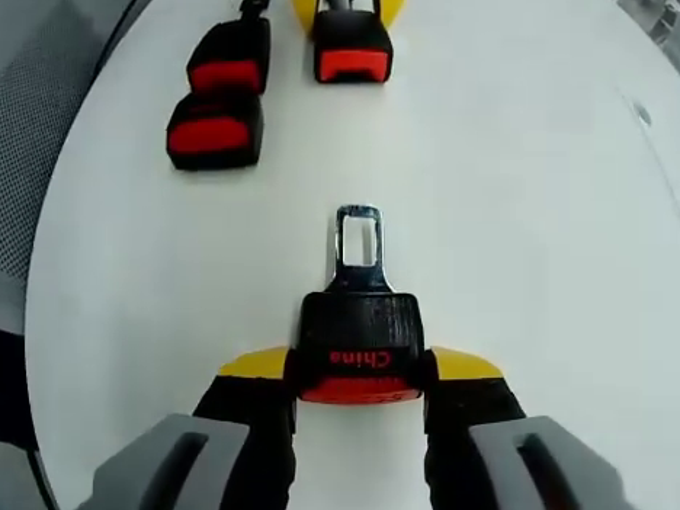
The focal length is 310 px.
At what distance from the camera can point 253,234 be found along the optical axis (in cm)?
15.1

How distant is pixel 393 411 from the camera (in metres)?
0.13

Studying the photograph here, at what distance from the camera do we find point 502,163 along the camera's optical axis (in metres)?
0.17

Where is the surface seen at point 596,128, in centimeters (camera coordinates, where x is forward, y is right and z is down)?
(20.2, 24.9, -11.4)

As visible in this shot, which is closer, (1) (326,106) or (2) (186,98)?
(2) (186,98)

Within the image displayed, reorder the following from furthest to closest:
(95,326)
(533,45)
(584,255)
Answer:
(533,45), (584,255), (95,326)

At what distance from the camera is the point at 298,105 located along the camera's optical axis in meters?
0.18

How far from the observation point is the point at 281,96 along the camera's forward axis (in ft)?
0.59

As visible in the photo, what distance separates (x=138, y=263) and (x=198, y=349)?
0.189 ft

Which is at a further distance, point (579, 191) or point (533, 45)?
point (533, 45)

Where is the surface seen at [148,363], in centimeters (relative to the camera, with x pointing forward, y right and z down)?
(12.7, -9.5, 5.7)

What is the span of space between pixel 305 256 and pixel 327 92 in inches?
4.47

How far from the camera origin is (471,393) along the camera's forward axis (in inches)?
3.08

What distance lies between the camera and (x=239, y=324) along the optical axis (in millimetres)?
137

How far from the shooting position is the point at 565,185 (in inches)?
6.88

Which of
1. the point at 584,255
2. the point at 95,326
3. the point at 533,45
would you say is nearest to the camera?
the point at 95,326

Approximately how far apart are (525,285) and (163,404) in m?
0.20

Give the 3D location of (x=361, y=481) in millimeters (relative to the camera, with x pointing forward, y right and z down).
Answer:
(117, 9, 108)

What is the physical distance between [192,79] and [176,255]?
107 mm

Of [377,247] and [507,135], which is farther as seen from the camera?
[507,135]

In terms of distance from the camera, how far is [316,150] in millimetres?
169

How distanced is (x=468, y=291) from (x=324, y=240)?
78mm

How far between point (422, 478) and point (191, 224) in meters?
0.17
